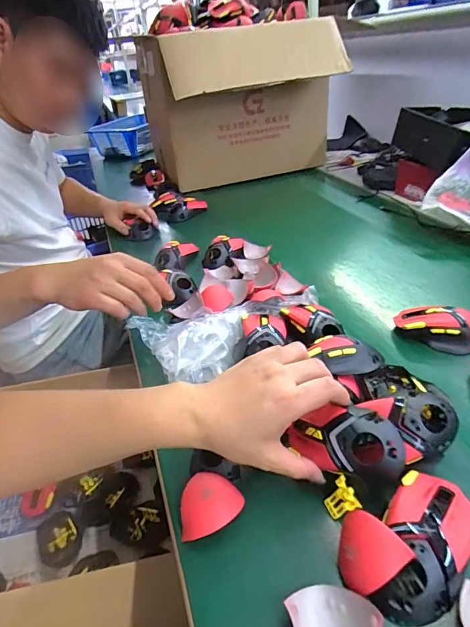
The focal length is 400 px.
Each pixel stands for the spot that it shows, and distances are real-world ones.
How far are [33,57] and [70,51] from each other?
2.63 inches

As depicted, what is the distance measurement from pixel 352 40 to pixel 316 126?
0.296 m

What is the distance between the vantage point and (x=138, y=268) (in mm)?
516

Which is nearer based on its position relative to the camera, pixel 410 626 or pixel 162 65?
pixel 410 626

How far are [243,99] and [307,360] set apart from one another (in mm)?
912

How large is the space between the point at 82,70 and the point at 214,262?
447 mm

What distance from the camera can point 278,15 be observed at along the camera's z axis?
1.117 metres

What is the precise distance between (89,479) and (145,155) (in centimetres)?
135.8

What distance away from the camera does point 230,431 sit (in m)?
0.343

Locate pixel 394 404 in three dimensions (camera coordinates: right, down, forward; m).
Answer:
(0.153, 0.087, 0.390)

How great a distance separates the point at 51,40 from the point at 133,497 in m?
0.861

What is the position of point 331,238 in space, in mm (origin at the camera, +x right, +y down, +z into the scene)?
(223, -173, 919)

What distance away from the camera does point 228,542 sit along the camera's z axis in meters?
0.364

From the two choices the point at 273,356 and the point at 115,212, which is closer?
the point at 273,356

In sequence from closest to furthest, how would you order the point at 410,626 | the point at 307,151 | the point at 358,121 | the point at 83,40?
the point at 410,626
the point at 83,40
the point at 307,151
the point at 358,121

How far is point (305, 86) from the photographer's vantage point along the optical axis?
3.487 feet

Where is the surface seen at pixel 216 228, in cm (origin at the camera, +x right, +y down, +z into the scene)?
(-4.4, -20.3, 93.6)

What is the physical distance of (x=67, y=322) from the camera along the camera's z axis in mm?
854

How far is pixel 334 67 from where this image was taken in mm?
1046

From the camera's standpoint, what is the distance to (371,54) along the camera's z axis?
46.73 inches

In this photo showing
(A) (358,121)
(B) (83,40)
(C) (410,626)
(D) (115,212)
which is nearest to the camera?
(C) (410,626)

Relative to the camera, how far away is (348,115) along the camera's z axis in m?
1.465

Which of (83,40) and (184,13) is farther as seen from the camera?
(184,13)
